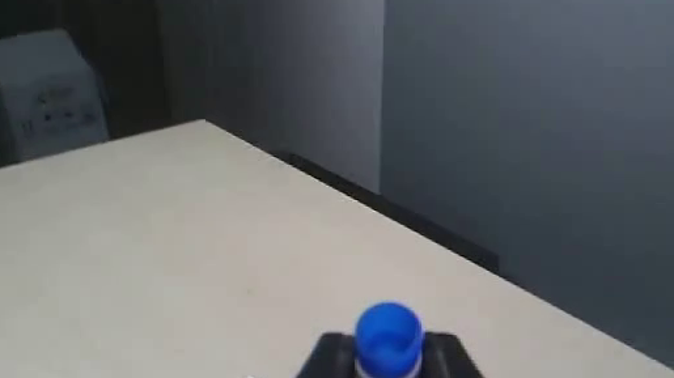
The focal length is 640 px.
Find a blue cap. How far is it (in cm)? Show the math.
Pixel: (389, 331)
Edge pixels: (356, 342), (422, 342)
Size in pixels = 422 - 356 = 66 px
Physical size ~ 1.1 cm
Distance = focal length * physical size / size in pixels = 640 * 1.1 / 66 = 10.7 cm
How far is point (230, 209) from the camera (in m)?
0.736
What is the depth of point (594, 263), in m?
0.901
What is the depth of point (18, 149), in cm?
149.6
